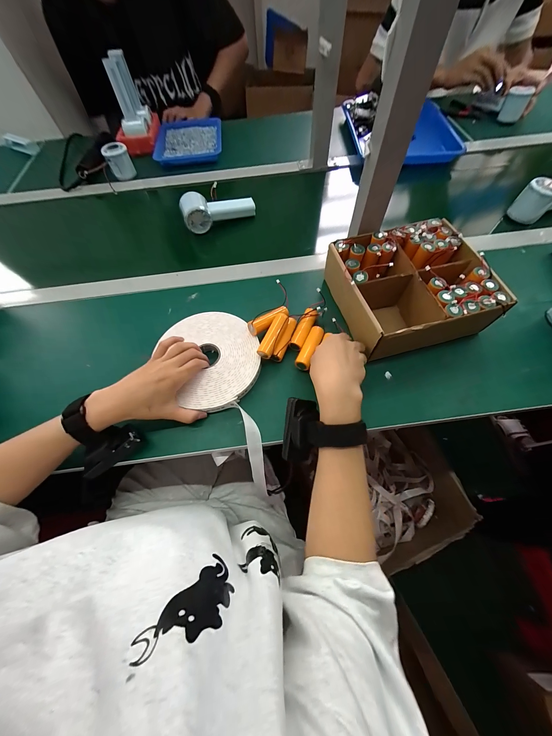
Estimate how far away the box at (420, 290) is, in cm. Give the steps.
Opposite edges: (336, 305), (489, 266)
True span ≈ 24.8 cm
Apparent span = √((489 − 336)² + (305 − 266)²) = 158 px
Focal length ≈ 250 px
Distance = focal length × true span / apparent span = 250 × 24.8 / 158 = 39.2 cm
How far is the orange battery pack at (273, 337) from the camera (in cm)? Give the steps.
Opposite edges: (285, 310), (263, 359)
True span ≈ 8.0 cm
Apparent span = √((285 − 263)² + (359 − 310)²) = 54 px
Distance = focal length × true span / apparent span = 250 × 8.0 / 54 = 37.0 cm
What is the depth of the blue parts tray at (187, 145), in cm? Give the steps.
Opposite edges: (154, 146), (221, 140)
True span ≈ 18.8 cm
Apparent span = √((221 − 154)² + (146 − 140)²) = 67 px
Distance = focal length × true span / apparent span = 250 × 18.8 / 67 = 70.1 cm
